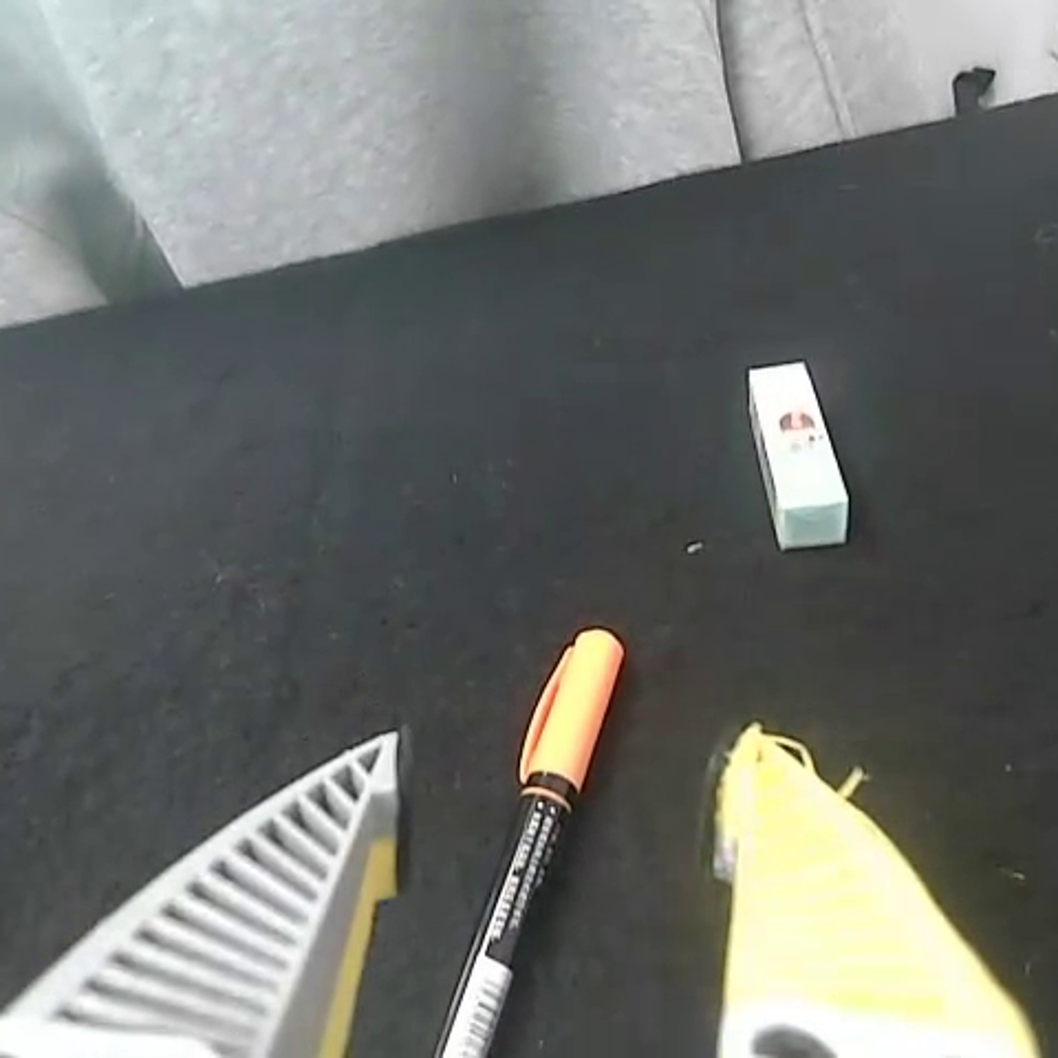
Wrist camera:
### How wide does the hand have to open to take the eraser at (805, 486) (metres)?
approx. 0.018 m

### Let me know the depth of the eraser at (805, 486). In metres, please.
approx. 0.255 m

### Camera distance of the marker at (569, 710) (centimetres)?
approx. 23.0 cm

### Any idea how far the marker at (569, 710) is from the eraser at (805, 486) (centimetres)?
approx. 8.5 cm

